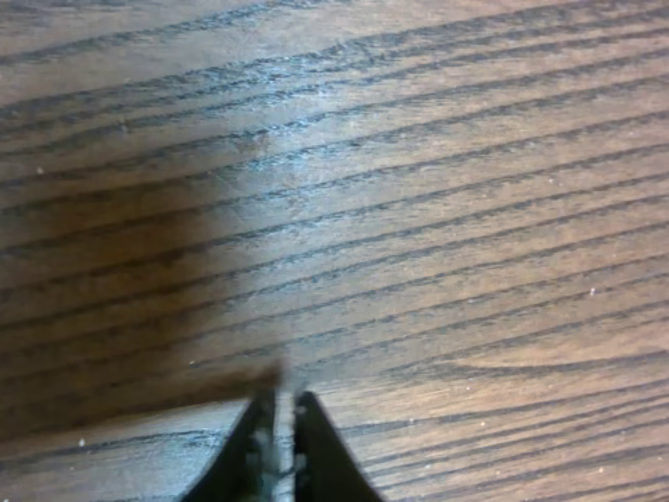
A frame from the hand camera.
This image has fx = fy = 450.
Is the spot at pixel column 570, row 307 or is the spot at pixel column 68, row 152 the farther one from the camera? spot at pixel column 570, row 307
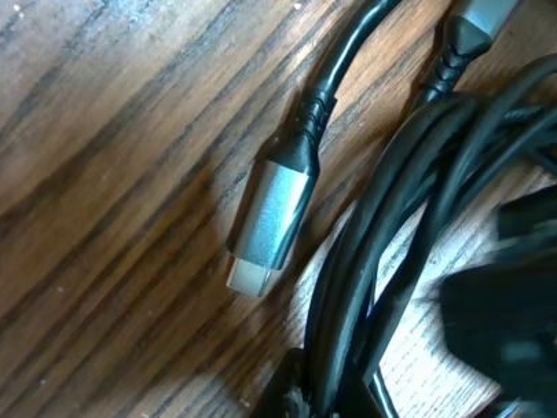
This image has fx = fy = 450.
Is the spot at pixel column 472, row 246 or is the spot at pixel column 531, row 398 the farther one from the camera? spot at pixel column 472, row 246
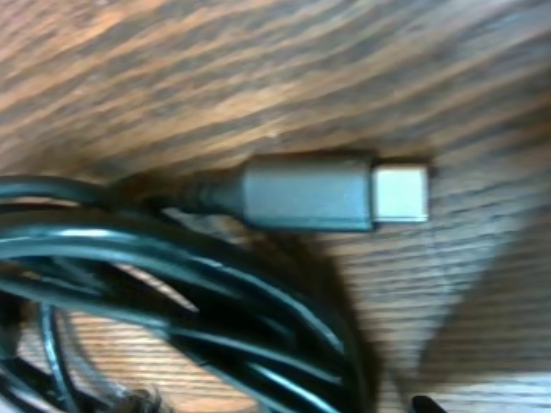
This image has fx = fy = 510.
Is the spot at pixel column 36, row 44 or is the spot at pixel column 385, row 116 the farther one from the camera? spot at pixel column 36, row 44
